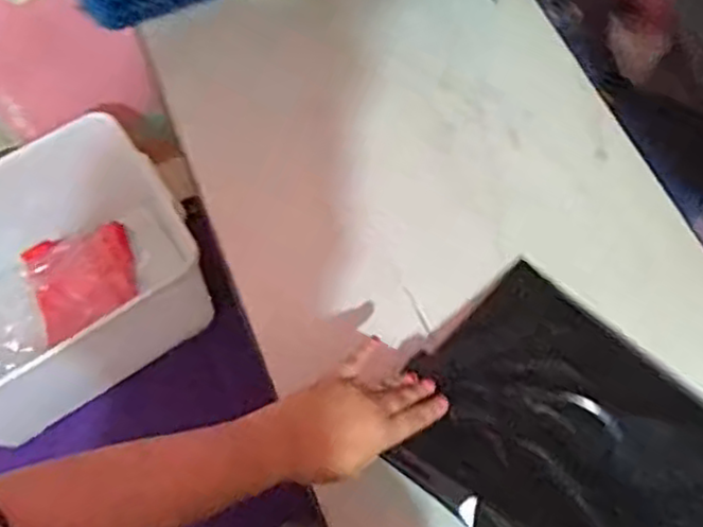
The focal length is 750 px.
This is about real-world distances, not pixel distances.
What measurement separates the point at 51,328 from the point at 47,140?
35.4 centimetres

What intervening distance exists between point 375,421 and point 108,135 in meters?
0.977

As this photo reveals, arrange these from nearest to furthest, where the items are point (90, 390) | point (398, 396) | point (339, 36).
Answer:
point (398, 396) → point (339, 36) → point (90, 390)

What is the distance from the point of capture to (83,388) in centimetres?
134.7

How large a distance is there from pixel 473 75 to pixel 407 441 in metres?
0.465

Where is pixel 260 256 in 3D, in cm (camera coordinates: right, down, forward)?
(-13.1, -1.2, 109.1)

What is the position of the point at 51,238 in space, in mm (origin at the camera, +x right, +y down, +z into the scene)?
(-576, -50, 1454)

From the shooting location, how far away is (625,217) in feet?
2.615

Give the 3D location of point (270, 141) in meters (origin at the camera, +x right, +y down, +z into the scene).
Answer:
(-0.111, -0.171, 1.044)

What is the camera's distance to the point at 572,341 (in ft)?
2.149

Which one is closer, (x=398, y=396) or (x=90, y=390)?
(x=398, y=396)

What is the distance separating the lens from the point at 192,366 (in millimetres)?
1452

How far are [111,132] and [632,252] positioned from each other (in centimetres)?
96.5

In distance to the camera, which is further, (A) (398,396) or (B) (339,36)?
(B) (339,36)

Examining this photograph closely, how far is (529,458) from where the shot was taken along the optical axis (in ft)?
2.023

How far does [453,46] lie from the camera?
892 millimetres

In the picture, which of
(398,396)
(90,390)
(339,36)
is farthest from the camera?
(90,390)

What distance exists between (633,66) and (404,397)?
3.299ft

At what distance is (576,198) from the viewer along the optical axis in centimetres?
82.2

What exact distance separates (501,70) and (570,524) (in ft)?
1.680

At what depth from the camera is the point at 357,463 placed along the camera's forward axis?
0.570 metres

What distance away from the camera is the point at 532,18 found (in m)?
0.870
